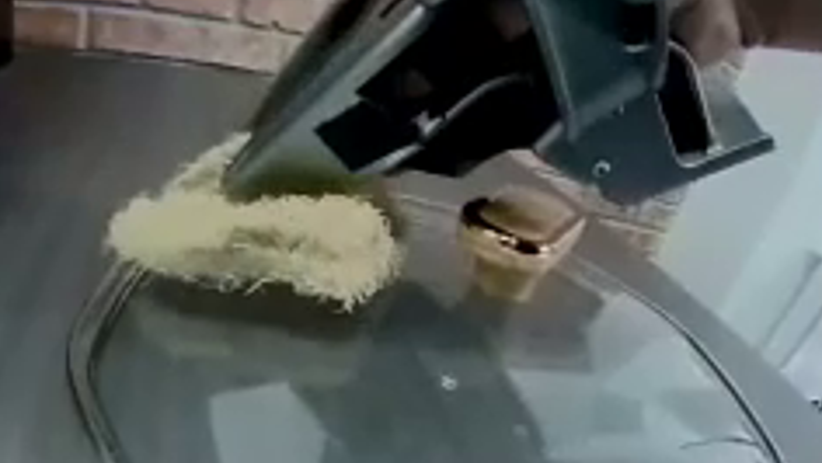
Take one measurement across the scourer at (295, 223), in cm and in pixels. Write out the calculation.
Real span ≈ 8.8 cm
Edge pixels: (137, 198), (394, 240)
Span in the image = √((394 - 137)² + (240 - 198)²) = 260 px
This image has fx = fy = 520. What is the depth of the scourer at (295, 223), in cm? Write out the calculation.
Depth = focal length · real span / span in the image = 520 · 8.8 / 260 = 17.6 cm
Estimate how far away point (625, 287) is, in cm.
34.8
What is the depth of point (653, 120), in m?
0.131
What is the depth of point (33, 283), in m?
0.201
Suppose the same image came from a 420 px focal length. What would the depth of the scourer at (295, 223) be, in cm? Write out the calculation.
Depth = focal length · real span / span in the image = 420 · 8.8 / 260 = 14.2 cm
